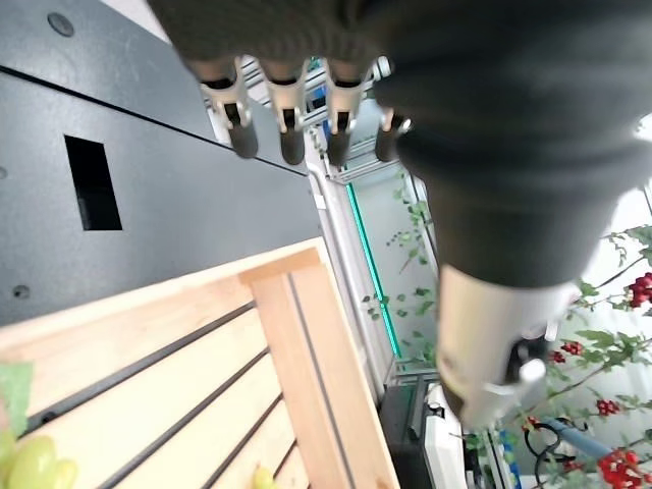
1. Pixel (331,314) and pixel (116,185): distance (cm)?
30.0 cm.
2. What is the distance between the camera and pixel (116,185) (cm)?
35.7 cm.
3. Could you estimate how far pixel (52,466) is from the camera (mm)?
207 mm.
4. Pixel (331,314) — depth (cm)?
44.7 cm.
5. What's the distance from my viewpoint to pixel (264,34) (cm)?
7.3 cm.
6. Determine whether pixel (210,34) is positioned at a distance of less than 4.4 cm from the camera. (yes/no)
No.
